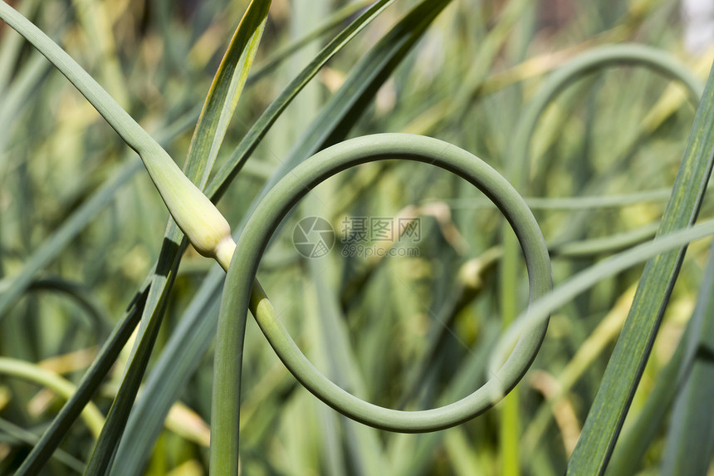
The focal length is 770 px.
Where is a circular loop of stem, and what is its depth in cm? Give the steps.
Location: (286, 343)
Endpoints: (218, 326), (540, 231)
Apparent size = sqrt((540 - 218)^2 + (326 - 231)^2) = 336 px
Real size: about 8.0 cm
Depth = focal length * real size / apparent size = 770 * 8.0 / 336 = 18.3 cm
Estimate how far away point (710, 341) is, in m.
0.24
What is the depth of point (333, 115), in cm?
26.8
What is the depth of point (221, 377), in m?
0.19
